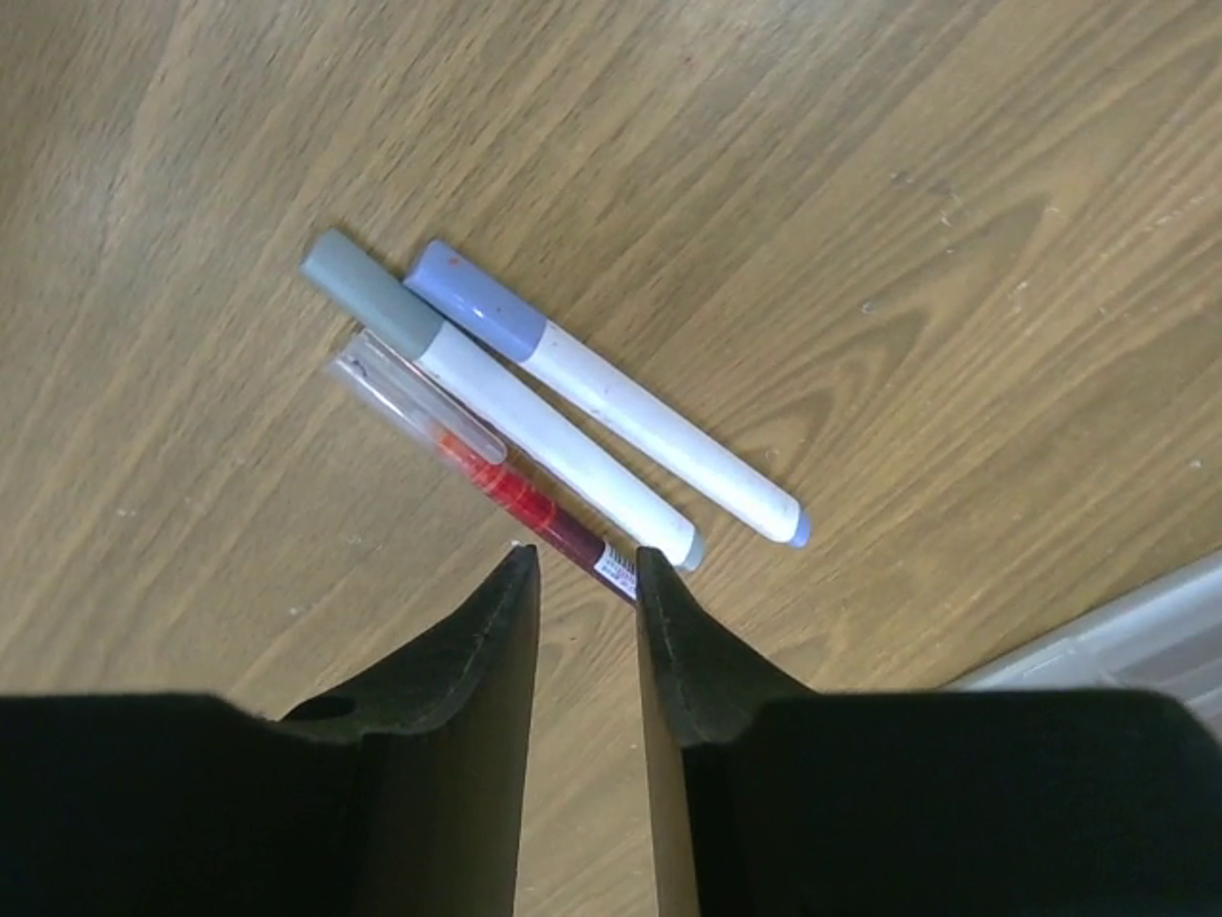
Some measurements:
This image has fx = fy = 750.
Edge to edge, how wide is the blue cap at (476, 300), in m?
0.012

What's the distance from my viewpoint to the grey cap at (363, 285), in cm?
15.6

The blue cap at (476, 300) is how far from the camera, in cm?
16.0

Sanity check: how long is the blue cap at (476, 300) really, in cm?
3.1

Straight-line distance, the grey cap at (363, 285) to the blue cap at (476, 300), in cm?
2.3

